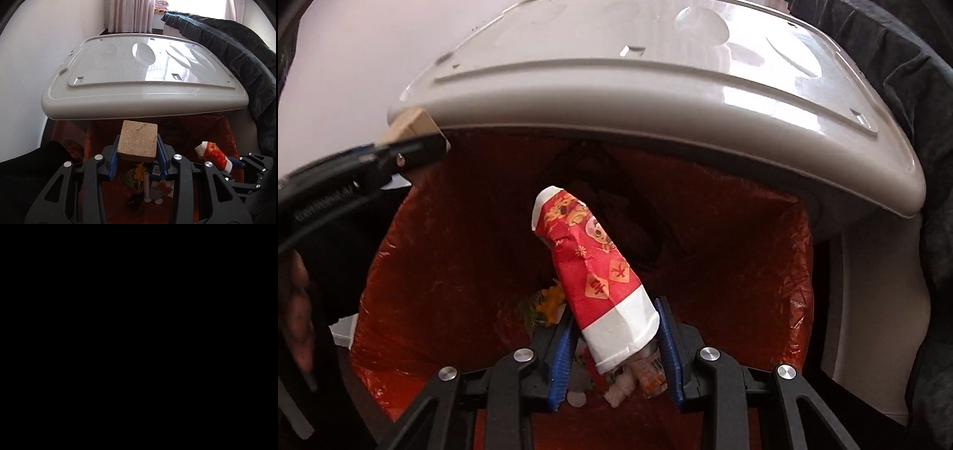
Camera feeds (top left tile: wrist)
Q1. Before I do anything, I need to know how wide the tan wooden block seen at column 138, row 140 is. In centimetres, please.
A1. 3.4 centimetres

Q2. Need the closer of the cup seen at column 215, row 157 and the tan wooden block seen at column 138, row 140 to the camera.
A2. the tan wooden block

